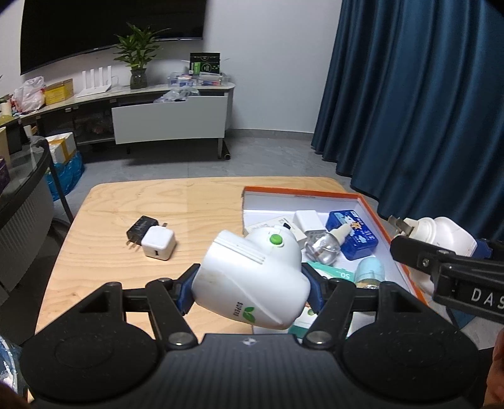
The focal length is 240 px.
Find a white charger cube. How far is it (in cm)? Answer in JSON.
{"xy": [158, 243], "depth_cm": 30.5}
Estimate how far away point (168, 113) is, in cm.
103.9
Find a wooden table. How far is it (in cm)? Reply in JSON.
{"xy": [126, 220], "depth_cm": 37.0}
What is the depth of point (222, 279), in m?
0.11
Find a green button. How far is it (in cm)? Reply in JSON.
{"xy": [275, 239], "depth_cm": 13.2}
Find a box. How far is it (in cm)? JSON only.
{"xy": [381, 238], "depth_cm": 35.5}
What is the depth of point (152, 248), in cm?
30.2
